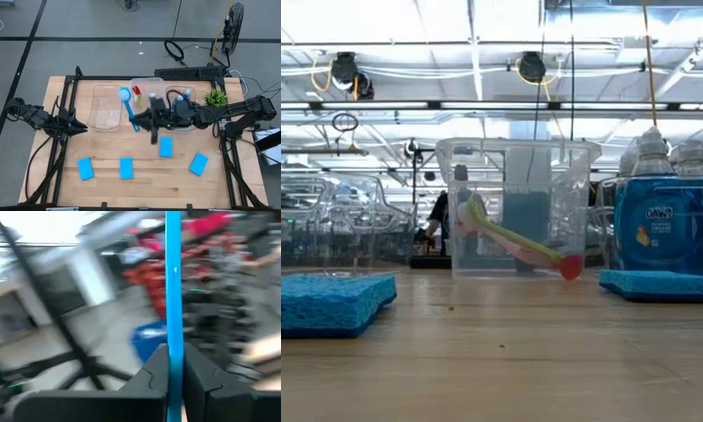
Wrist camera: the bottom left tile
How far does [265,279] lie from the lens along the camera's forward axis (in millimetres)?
2265

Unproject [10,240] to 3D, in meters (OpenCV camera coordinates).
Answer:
(-0.295, -0.172, 0.460)

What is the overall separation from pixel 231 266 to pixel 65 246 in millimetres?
4178

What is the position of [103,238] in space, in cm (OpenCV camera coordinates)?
(-88.2, -188.7, 478.2)

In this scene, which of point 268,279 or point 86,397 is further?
point 268,279

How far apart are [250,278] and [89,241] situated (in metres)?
3.715

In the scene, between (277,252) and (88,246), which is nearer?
(277,252)

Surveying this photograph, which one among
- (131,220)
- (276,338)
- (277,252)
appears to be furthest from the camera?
(131,220)

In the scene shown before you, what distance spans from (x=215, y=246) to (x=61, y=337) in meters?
1.861

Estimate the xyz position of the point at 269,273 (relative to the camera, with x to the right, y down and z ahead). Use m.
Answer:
(1.572, -0.523, 2.255)

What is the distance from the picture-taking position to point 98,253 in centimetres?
486.5

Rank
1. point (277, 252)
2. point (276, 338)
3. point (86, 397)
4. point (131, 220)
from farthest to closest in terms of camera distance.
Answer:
point (131, 220), point (277, 252), point (276, 338), point (86, 397)

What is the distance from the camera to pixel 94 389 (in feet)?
1.891

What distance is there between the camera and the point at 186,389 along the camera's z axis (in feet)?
0.262

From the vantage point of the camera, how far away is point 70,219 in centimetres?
419.4

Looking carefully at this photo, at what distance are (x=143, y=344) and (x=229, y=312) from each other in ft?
6.028

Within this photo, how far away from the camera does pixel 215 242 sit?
191.7 centimetres

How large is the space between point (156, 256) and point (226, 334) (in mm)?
1906

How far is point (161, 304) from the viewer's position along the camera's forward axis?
2.585 meters

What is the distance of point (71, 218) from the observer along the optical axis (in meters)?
4.193

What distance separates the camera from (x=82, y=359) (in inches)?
21.61

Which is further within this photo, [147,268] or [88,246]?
[88,246]

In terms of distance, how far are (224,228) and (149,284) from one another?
108.2 centimetres
